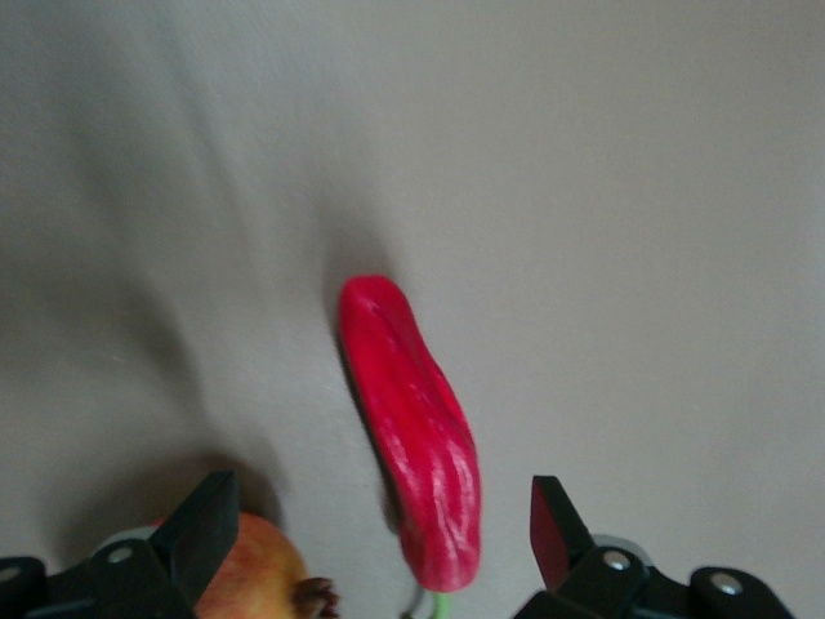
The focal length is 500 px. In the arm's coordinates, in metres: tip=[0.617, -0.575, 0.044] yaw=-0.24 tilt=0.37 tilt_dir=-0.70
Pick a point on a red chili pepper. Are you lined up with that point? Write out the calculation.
Red chili pepper: pixel (414, 413)
Where the gripper would land: (354, 438)
Offset right in the image: about 0.016 m
Offset up in the image: about 0.022 m
Image right, in the arm's axes = (cos(yaw), sin(yaw)) = (cos(-0.24), sin(-0.24)) = (0.971, -0.238)
Image up, in the arm's axes = (-sin(yaw), cos(yaw)) = (0.238, 0.971)
Move = offset right * image right + offset up * image up = 0.016 * (0.971, -0.238) + 0.022 * (0.238, 0.971) = (0.021, 0.018) m
New position = tip + move = (0.617, -0.575) + (0.021, 0.018) = (0.638, -0.557) m
Length of the move = sqrt(0.021^2 + 0.018^2) = 0.028 m
Lined up (within 0.02 m)? 0.028 >= 0.02, so no
